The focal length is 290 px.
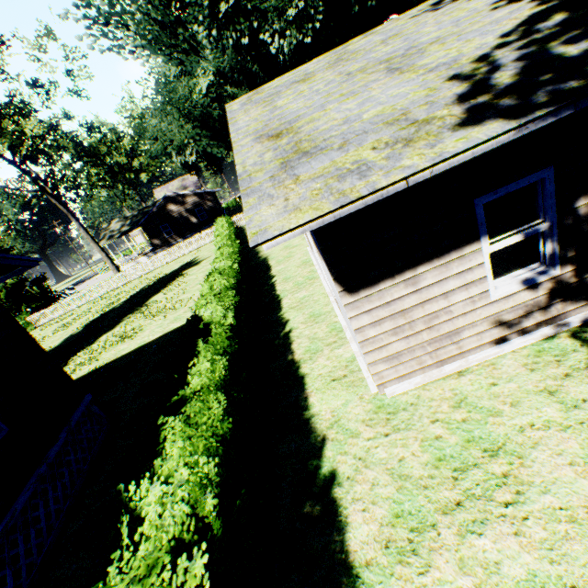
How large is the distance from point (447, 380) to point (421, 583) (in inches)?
107

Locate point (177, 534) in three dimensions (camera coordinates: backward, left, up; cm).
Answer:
(-271, 107, -221)

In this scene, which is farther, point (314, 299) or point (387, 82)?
point (314, 299)

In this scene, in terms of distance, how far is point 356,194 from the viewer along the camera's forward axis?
97.4 inches

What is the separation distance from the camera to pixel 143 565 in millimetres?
2490

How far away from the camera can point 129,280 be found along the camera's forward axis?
3069 centimetres

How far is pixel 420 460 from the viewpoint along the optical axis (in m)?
3.96

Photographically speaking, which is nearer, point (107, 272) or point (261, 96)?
point (261, 96)

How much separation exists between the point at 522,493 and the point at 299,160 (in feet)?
14.7

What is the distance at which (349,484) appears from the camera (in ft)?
13.4

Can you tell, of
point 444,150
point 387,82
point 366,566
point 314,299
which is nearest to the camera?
point 444,150

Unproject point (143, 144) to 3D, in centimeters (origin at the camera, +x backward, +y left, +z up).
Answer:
(-4275, 2184, 2171)

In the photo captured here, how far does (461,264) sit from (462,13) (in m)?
4.70

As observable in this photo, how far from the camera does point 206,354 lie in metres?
5.36

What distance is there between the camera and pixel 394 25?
22.0 ft

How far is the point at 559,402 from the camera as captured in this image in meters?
3.87

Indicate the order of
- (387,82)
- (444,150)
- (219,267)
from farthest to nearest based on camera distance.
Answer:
(219,267) → (387,82) → (444,150)

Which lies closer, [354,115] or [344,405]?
[354,115]

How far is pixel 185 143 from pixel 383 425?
142 ft

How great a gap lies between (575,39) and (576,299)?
3.48 m

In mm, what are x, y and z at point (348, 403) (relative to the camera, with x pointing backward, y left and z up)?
(-5293, -984, -1977)

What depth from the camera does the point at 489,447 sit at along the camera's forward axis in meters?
3.76

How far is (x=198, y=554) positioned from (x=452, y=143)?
399cm
